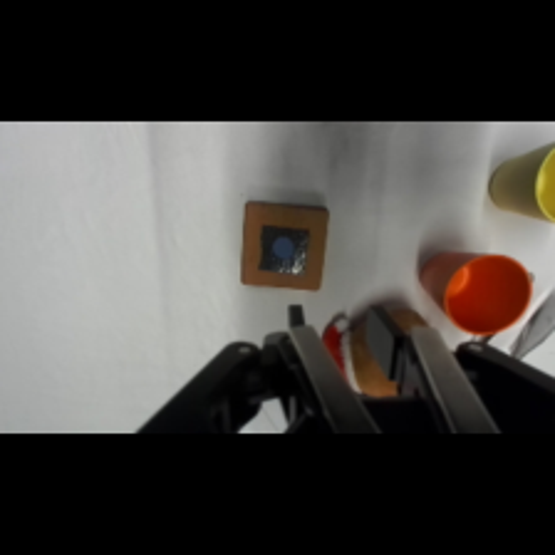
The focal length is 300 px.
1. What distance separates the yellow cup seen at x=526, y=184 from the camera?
Maybe 27.0 cm.
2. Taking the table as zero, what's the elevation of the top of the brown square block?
Its top is 3.8 cm up.
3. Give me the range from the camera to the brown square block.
It's about 31.4 cm away.
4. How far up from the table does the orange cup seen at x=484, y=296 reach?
I'd say 7.7 cm.
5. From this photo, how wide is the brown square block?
roughly 8.4 cm
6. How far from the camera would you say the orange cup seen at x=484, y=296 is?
32.8 cm, roughly.
